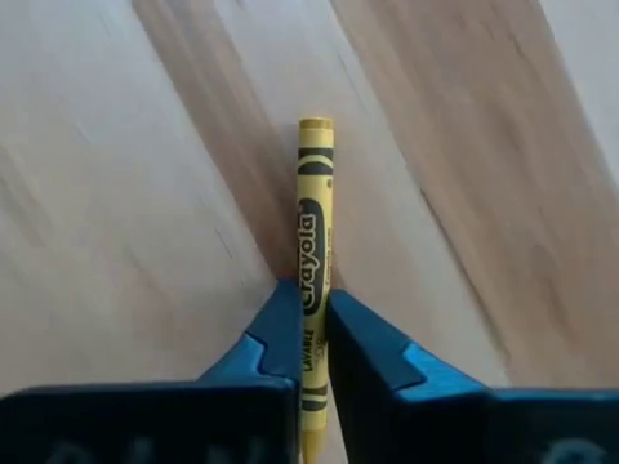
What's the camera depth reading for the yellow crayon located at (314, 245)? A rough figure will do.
9 centimeters
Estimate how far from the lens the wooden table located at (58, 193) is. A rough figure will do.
10 centimeters
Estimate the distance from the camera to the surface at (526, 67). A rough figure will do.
10 centimeters
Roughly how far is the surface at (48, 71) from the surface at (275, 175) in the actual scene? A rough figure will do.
6 centimeters
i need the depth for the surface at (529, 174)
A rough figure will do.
10 centimeters
